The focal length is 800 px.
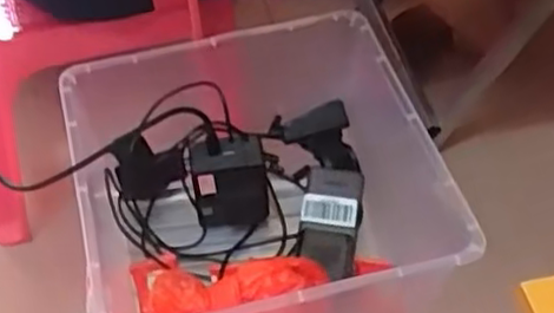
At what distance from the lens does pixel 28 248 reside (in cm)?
106.6

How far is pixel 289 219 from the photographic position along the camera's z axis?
2.649ft

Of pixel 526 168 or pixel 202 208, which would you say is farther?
pixel 526 168

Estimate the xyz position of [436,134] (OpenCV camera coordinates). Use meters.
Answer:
(0.220, -0.031, 1.127)

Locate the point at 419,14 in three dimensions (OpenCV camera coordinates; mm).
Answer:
(241, -241, 1394)

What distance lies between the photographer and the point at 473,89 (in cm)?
114.1

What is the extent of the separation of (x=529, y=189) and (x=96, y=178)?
66.3 cm

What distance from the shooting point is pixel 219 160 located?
0.759m

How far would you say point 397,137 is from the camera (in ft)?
3.356

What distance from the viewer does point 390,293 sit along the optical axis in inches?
25.28

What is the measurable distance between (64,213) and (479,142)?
590 mm

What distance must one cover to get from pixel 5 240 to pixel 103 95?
39.8 cm

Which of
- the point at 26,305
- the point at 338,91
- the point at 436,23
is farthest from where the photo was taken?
the point at 436,23

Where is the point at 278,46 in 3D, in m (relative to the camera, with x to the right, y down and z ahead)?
(0.001, -0.110, 0.814)

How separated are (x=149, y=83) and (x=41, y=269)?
40.8 centimetres

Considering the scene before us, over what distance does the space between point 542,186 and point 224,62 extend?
0.589m

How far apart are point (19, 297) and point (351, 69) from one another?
0.558 m

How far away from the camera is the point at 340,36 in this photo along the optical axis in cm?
82.3

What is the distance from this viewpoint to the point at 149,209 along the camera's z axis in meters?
0.833

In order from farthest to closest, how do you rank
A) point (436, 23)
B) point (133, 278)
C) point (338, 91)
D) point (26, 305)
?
point (436, 23)
point (26, 305)
point (338, 91)
point (133, 278)

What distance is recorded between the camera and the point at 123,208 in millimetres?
821

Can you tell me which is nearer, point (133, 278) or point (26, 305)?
point (133, 278)

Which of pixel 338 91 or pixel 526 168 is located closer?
pixel 338 91
